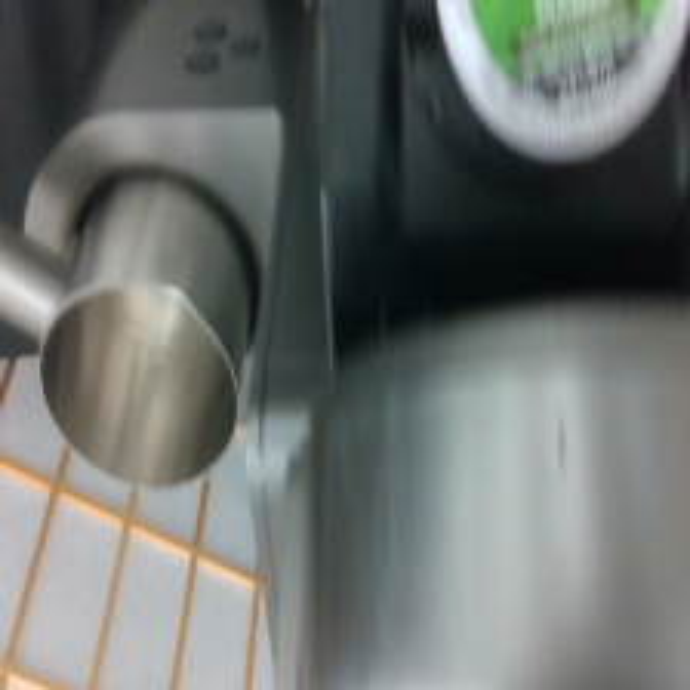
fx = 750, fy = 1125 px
Q1. With point (x=97, y=318) as zero, what's the depth of point (x=260, y=626)? Tell me briefly.
A1. Something like 29.2 cm.

Q2. What's the camera depth reading for point (x=251, y=53)? Tell me briefly.
A2. That's 36.9 cm.

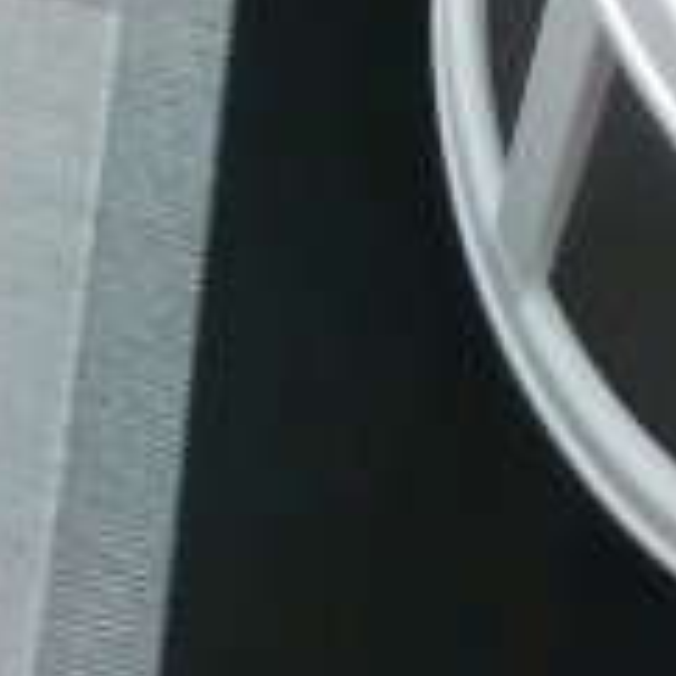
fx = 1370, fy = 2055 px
Q3. What's the camera depth reading for point (x=220, y=69)? Tell me briefly.
A3. That's 51.8 cm.

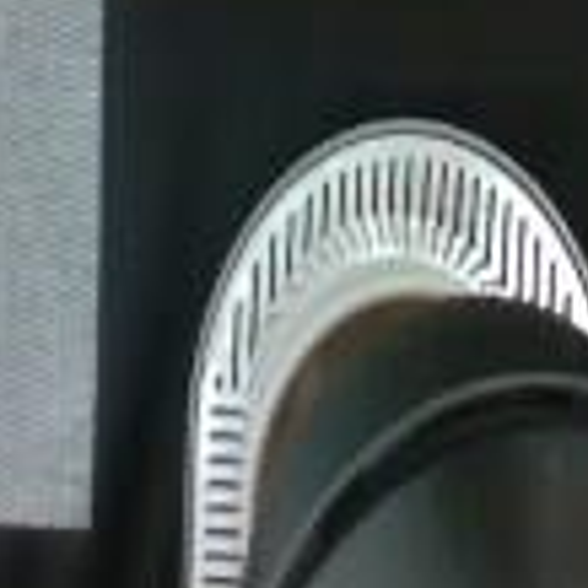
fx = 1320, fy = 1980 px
Q4. What's the camera depth reading for point (x=240, y=180)? Tell me briefly.
A4. That's 47.6 cm.

